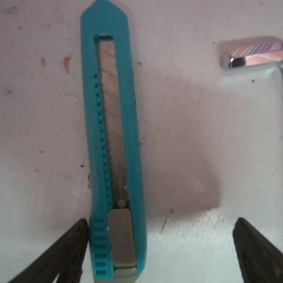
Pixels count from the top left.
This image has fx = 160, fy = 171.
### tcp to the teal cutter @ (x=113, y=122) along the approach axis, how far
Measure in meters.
0.023m forward.

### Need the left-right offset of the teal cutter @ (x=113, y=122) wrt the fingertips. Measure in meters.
Best guess: 0.025m left.

